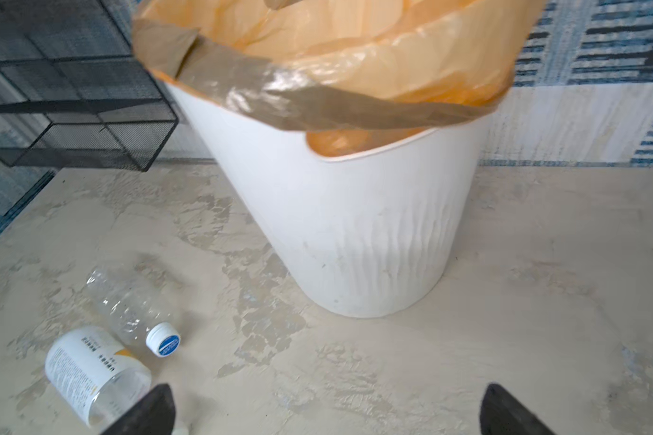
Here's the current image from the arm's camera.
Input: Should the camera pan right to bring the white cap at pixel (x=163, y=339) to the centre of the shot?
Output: No.
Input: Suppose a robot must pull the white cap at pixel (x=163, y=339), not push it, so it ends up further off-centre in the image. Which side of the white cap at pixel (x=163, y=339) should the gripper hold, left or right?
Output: Left.
